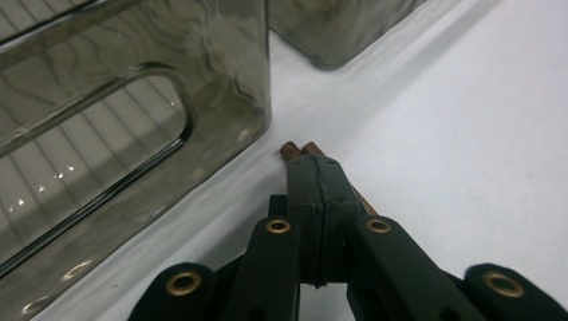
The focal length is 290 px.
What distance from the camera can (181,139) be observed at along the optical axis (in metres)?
0.087

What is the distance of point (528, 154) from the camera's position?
4.88 inches

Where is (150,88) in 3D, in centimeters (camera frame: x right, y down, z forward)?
(-6.2, -3.3, 13.5)

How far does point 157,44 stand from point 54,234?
58 mm

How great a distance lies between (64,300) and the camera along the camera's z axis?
0.324 feet

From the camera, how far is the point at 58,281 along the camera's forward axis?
0.092 meters

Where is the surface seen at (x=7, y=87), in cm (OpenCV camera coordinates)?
(-4.3, -1.1, 4.5)

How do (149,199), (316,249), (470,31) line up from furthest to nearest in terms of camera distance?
(470,31), (149,199), (316,249)

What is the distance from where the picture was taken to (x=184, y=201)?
0.375 feet

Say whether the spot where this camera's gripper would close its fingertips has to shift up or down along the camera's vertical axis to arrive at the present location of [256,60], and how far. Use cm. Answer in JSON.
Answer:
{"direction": "up", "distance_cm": 3.7}

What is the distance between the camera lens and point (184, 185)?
0.106 m

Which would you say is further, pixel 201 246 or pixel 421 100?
pixel 421 100

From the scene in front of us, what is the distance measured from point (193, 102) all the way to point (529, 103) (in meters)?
0.152

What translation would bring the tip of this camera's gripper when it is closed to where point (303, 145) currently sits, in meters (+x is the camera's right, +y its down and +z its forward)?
(-0.001, -0.014, 0.012)

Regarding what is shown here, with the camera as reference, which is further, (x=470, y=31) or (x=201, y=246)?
(x=470, y=31)

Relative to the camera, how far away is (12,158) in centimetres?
11.9

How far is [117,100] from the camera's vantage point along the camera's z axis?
0.432ft

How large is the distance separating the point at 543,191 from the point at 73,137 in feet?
0.645

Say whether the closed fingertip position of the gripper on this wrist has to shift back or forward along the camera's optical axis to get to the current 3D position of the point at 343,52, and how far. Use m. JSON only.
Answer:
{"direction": "forward", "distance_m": 0.023}

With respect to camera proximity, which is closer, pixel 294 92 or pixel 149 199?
pixel 149 199

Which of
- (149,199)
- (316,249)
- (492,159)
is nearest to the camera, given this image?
(316,249)

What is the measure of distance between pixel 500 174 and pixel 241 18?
0.389 feet

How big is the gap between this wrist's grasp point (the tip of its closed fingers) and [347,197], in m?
0.040

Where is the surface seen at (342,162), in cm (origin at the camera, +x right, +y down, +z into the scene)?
(2.4, 0.1, 12.2)

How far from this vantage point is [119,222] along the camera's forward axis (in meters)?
0.093

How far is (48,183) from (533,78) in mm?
224

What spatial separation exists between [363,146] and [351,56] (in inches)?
1.94
